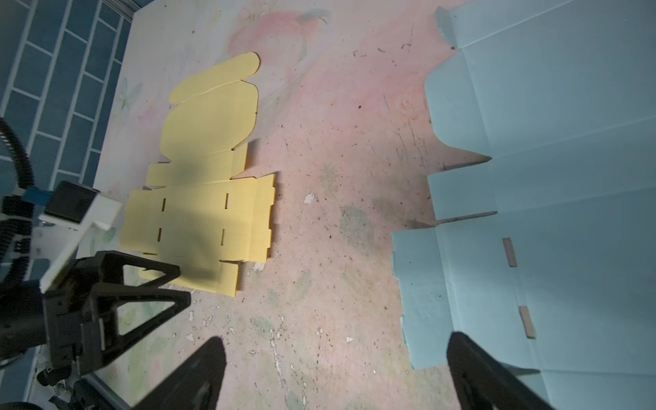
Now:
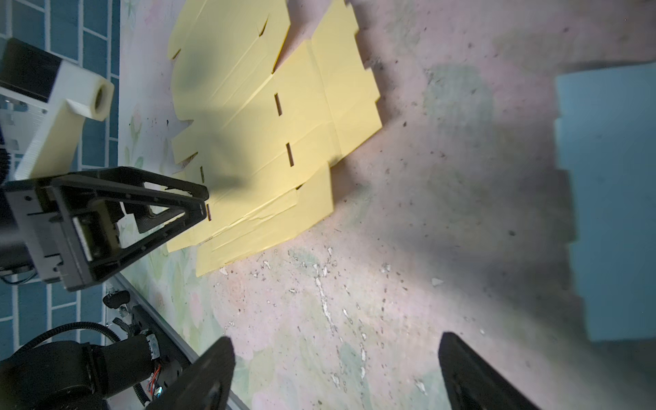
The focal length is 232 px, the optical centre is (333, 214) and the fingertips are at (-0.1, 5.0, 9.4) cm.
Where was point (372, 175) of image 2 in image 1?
[311, 266]
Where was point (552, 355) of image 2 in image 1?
[407, 383]
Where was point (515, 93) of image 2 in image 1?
[383, 229]
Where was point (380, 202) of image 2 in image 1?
[316, 285]
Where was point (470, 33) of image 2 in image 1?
[362, 193]
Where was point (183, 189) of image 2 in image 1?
[159, 269]
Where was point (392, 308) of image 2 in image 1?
[323, 360]
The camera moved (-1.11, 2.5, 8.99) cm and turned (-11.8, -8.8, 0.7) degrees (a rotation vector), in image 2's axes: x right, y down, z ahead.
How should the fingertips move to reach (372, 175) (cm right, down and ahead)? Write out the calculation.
In image 1: (311, 266)
Lens distortion: small, but non-square pixels can throw off triangulation
Depth ≈ 15.7 cm
Right of the camera ≈ 2.7 cm
Down from the camera ≈ -2.4 cm
From the fingertips = (right, down, depth) − fingertips = (2.7, -2.4, 15.7) − (-0.1, 5.0, 9.4) = (2.8, -7.4, 6.3) cm
Between the fingers? no
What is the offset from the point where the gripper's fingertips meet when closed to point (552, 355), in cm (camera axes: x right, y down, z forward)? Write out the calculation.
In image 1: (407, 383)
Lens distortion: small
With the camera's turn undone = (407, 383) rotated by (11.8, 8.8, -0.7) degrees = (439, 325)
Parallax in x = 439 − 552 = -113 px
Pixels from centre = 439 − 333 = 106 px
Depth = (focal length × move right − pixels from centre × move ahead) / parallax = (232 × (-1.11) − 106 × 8.99) / (-113) = (-257.52 − 952.94) / (-113) = -1210.46 / (-113) = 10.7 cm
Right of the camera ≈ 10.2 cm
Down from the camera ≈ 6.1 cm
From the fingertips = (right, down, depth) − fingertips = (10.2, 6.1, 10.7) − (-0.1, 5.0, 9.4) = (10.3, 1.1, 1.3) cm
Between the fingers? no
